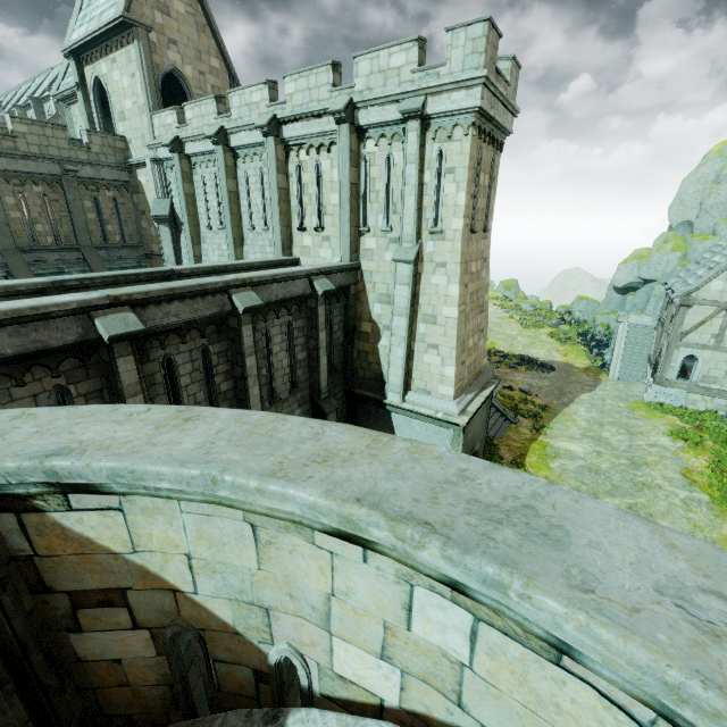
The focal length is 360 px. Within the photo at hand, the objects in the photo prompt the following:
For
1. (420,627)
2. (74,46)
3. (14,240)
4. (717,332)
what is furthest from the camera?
(717,332)

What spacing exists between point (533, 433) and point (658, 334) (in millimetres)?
17038

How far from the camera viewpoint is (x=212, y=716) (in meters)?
3.07

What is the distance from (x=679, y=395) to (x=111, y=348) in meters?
31.5

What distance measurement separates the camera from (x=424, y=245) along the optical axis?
1281cm

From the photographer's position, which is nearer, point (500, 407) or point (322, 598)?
point (322, 598)

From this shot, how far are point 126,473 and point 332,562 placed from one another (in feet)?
4.70

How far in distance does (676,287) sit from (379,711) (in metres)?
32.2

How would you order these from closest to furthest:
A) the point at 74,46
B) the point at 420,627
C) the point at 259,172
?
the point at 420,627 → the point at 259,172 → the point at 74,46

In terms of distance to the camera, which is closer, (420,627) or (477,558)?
(477,558)

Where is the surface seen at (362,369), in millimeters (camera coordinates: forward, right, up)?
(15500, -24, -266)

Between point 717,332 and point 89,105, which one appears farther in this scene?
point 717,332

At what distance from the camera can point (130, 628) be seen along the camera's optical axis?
304 centimetres

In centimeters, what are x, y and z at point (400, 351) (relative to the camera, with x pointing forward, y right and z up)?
(1372, 139, 45)

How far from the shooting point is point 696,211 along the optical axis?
34500mm

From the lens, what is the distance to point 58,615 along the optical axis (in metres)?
2.94

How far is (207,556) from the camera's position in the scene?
2693mm

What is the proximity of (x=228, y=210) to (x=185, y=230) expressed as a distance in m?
3.82

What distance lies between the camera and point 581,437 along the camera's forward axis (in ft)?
70.7

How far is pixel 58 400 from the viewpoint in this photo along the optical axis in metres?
9.73

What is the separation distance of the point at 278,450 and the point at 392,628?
1.32 meters

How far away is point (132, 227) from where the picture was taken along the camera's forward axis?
21609 mm

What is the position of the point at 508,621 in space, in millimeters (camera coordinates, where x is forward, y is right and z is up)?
(1788, 712, -1271)
